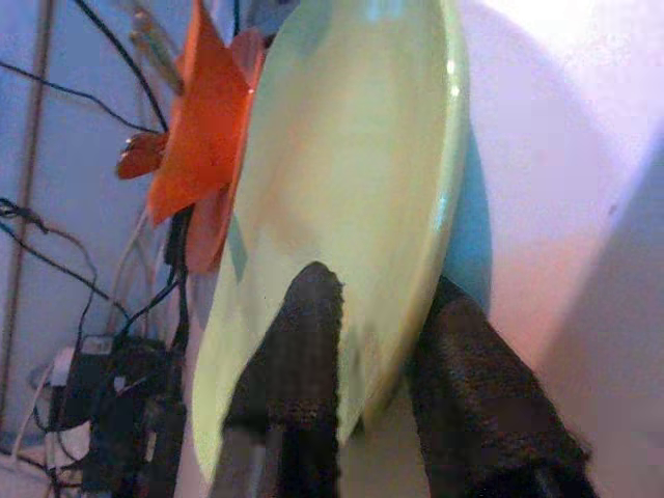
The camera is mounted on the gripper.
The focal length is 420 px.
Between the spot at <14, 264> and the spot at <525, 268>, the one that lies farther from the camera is the spot at <14, 264>.
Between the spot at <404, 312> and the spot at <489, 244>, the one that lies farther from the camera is the spot at <489, 244>.
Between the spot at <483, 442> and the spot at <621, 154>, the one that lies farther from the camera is the spot at <621, 154>.
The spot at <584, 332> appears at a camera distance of 8.1 cm.
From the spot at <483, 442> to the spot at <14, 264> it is 61.8 cm.
